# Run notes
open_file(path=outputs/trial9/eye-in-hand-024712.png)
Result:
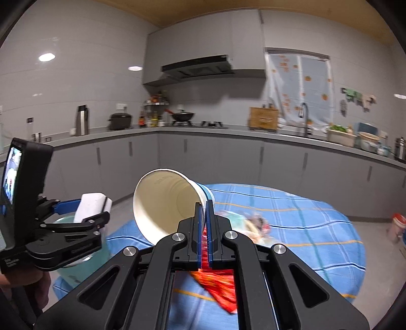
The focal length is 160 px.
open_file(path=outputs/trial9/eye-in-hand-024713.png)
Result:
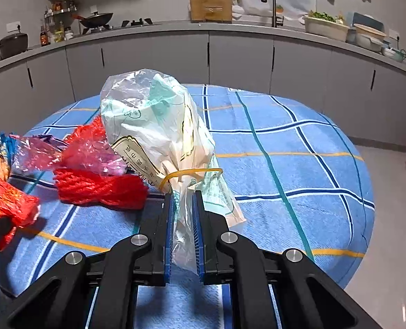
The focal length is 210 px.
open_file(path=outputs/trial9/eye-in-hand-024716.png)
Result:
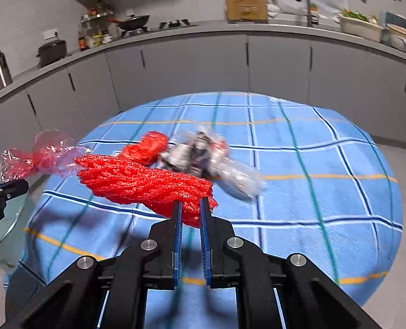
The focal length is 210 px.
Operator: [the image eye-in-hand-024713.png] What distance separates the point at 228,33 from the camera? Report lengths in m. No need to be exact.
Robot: 1.2
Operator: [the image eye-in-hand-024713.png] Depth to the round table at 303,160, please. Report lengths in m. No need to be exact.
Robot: 0.3
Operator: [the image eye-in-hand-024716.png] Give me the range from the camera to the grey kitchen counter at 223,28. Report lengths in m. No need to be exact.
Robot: 1.1
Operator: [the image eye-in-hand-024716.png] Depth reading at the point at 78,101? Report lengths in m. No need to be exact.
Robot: 1.4
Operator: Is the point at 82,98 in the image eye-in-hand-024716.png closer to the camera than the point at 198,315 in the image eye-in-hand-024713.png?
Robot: No.
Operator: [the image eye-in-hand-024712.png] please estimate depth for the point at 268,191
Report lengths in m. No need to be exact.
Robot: 0.6
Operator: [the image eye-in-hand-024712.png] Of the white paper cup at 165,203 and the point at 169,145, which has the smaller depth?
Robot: white paper cup at 165,203
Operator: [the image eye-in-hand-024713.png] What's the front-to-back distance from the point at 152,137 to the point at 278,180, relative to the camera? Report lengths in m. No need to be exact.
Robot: 0.1
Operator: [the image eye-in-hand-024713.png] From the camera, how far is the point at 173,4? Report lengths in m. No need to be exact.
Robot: 1.5
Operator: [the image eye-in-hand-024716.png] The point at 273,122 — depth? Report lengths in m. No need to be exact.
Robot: 0.4
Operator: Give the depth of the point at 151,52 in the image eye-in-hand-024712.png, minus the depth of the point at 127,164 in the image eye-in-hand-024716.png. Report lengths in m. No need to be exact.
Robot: 1.7
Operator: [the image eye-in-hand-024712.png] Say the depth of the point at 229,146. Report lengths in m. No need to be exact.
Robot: 1.5
